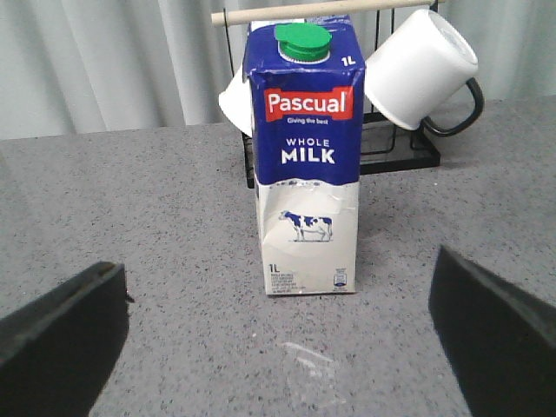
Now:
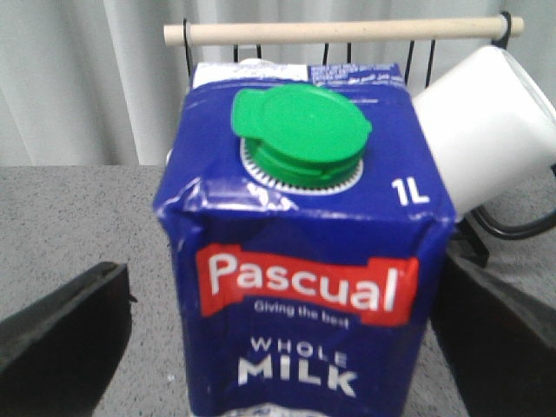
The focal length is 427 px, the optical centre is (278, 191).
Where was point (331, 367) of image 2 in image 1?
[322, 149]
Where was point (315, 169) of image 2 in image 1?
[309, 51]
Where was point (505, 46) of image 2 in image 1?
[436, 10]
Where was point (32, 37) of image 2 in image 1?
[107, 33]
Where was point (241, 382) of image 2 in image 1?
[283, 163]
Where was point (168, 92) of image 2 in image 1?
[204, 67]
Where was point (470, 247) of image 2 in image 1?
[429, 154]
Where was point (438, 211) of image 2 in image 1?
[358, 66]
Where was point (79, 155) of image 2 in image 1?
[141, 122]
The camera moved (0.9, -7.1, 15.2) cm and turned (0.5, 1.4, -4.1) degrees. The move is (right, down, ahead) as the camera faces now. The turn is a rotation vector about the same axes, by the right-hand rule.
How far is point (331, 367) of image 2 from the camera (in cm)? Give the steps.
In image 1: (322, 149)
Lens distortion: small
Corrected for the turn = (322, 149) rotated by (-0.5, -1.4, 4.1) degrees = (314, 156)
Shift in y = 156 − 367 = -211 px
Pixels from centre = 156 − 191 = -35 px
Depth = (focal length × move down − pixels from centre × move ahead) / shift = (427 × (-7.1) − (-35) × 15.2) / (-211) = (-3031.7 − (-532)) / (-211) = -2499.7 / (-211) = 11.8 cm
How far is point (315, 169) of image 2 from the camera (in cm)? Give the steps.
In image 1: (309, 51)
Lens distortion: small
Corrected for the turn = (309, 51) rotated by (-0.5, -1.4, 4.1) degrees = (308, 58)
Shift in y = 58 − 169 = -111 px
Pixels from centre = 58 − 191 = -133 px
Depth = (focal length × move down − pixels from centre × move ahead) / shift = (427 × (-7.1) − (-133) × 15.2) / (-111) = (-3031.7 − (-2021.6)) / (-111) = -1010.1 / (-111) = 9.1 cm
